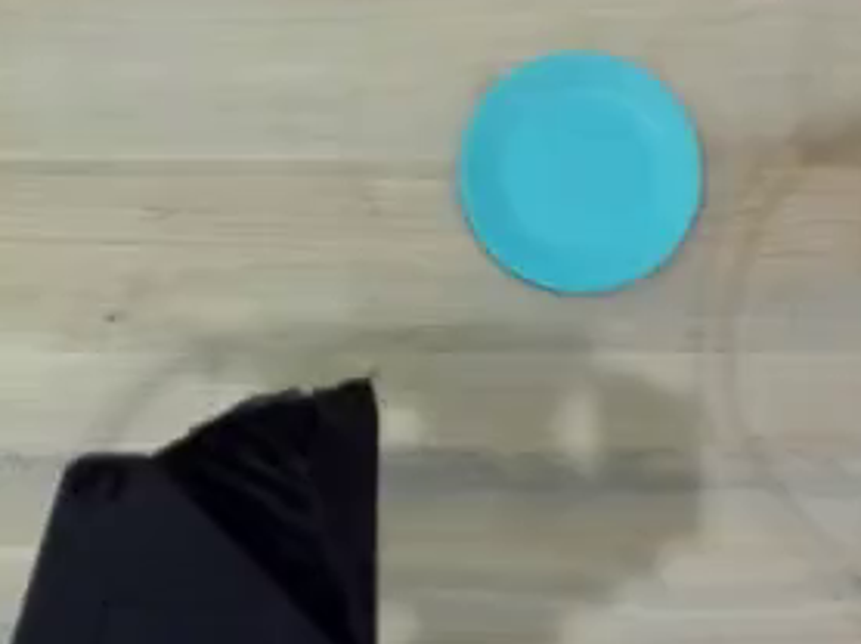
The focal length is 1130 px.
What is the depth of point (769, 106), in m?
0.545
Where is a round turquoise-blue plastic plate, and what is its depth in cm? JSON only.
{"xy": [583, 156], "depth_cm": 53.9}
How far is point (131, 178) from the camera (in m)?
0.540
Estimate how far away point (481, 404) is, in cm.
53.6
